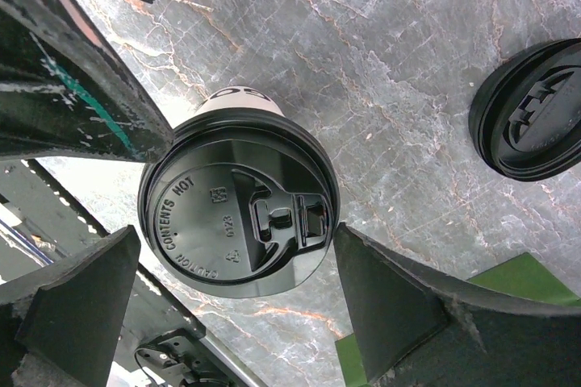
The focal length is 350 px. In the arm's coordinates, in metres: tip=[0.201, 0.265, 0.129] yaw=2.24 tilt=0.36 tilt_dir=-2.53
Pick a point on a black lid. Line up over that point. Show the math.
Black lid: at (240, 191)
Going straight down, the gripper lands at: (235, 233)
Offset right in the image ≈ 0.001 m
Offset up in the image ≈ 0.021 m
Image right, in the arm's axes = (cos(yaw), sin(yaw)) = (cos(2.24), sin(2.24)) = (-0.620, 0.784)
Image up, in the arm's axes = (-sin(yaw), cos(yaw)) = (-0.784, -0.620)
Move = offset right × image right + offset up × image up = 0.001 × (-0.620, 0.784) + 0.021 × (-0.784, -0.620) = (-0.017, -0.012) m
Target = tip + move = (0.201, 0.265) + (-0.017, -0.012) = (0.184, 0.253) m
Length of the move = √((-0.017)² + (-0.012)²) = 0.021 m
Lined up before moving (within 0.02 m)? 0.021 ≥ 0.02, so no
